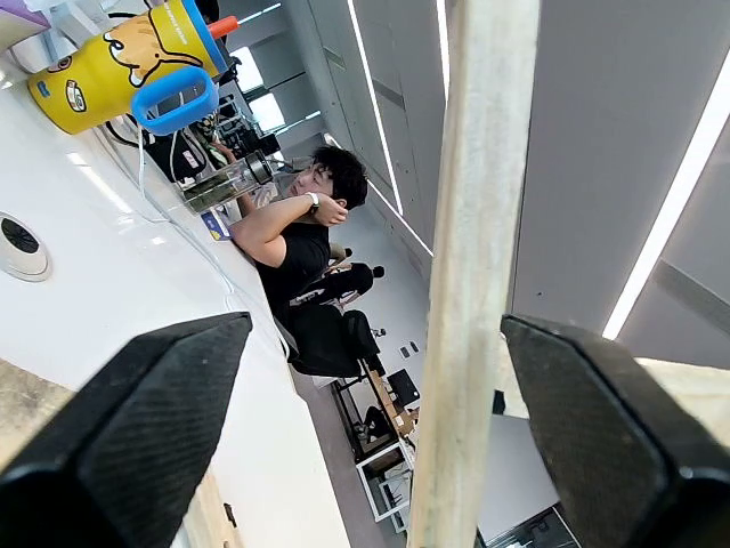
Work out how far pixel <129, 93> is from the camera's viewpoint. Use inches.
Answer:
15.9
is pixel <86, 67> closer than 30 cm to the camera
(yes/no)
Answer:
no
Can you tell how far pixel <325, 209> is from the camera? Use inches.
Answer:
42.7
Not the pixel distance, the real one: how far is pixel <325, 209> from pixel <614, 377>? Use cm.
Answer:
108.4
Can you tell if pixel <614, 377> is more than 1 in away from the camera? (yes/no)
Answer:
yes
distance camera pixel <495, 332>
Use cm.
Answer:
10.2
